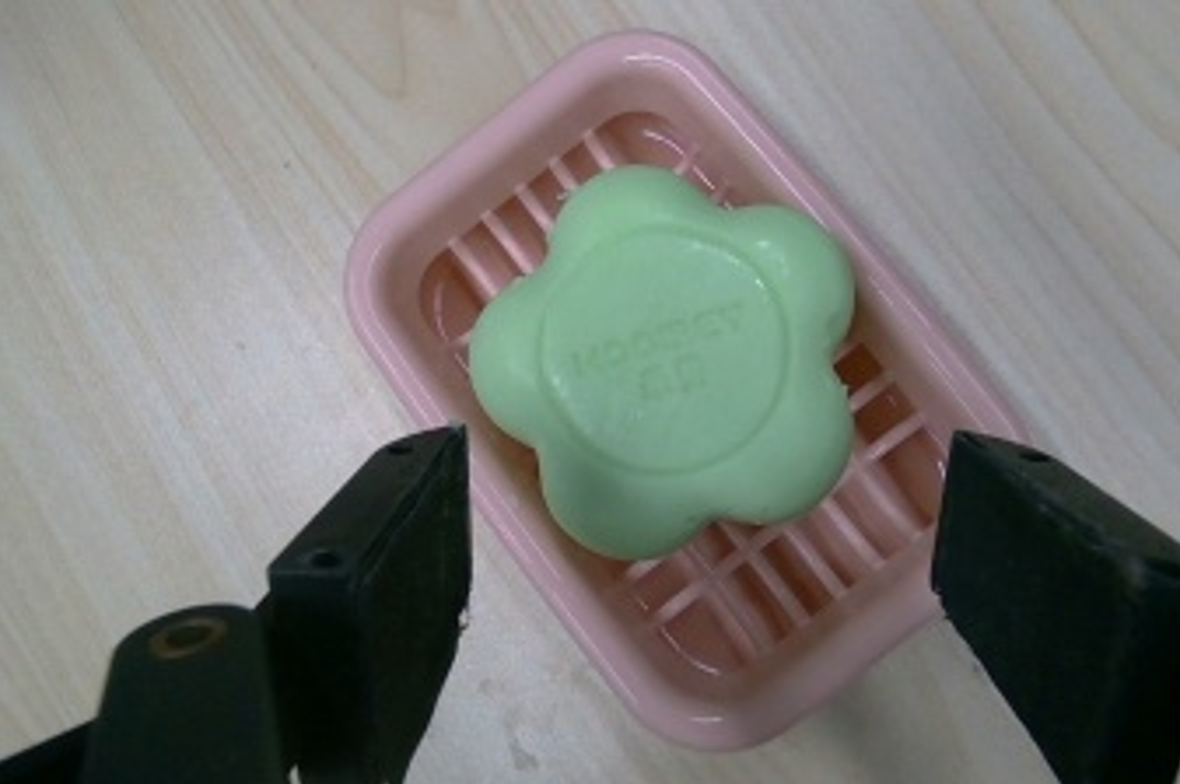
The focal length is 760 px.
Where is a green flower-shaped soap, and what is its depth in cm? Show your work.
Location: (653, 348)
Opposite edges: (656, 555), (665, 174)
Size in the image = sqrt((665 - 656)**2 + (555 - 174)**2) = 381 px
Actual size ~ 6.2 cm
Depth = focal length * actual size / size in the image = 760 * 6.2 / 381 = 12.4 cm
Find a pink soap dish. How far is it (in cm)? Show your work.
Location: (726, 631)
Opposite edges: (478, 131), (888, 647)
Size in the image = sqrt((888 - 478)**2 + (647 - 131)**2) = 659 px
Actual size ~ 12.0 cm
Depth = focal length * actual size / size in the image = 760 * 12.0 / 659 = 13.8 cm
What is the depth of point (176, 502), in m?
0.18
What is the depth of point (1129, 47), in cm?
16.3
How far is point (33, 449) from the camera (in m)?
0.19
